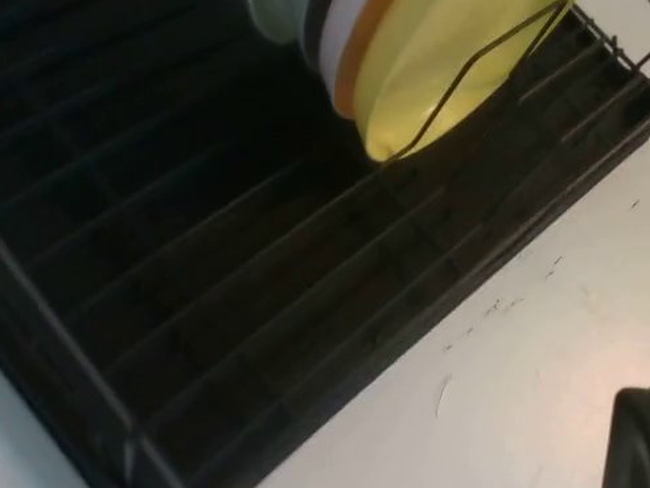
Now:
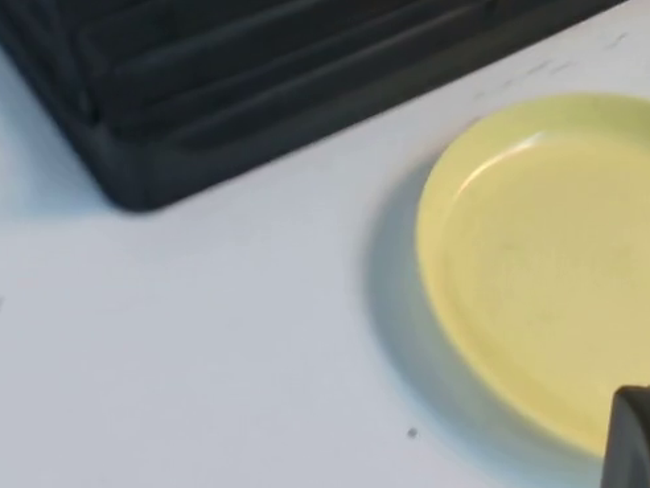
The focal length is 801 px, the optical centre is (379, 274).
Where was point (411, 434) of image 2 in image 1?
out of view
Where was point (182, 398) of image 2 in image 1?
out of view
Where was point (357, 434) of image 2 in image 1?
out of view
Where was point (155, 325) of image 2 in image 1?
out of view
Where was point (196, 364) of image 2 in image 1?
out of view
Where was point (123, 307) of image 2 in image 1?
out of view
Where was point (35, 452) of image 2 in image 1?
out of view
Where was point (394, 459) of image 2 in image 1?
out of view
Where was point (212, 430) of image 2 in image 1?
out of view
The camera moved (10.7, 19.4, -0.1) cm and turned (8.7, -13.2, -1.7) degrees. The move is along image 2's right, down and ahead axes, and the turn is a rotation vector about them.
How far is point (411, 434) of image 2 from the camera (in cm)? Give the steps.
In image 1: out of view, so can't triangulate
Depth ≈ 30.7 cm
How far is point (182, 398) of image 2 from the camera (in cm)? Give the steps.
In image 1: out of view, so can't triangulate
Depth ≈ 30.5 cm
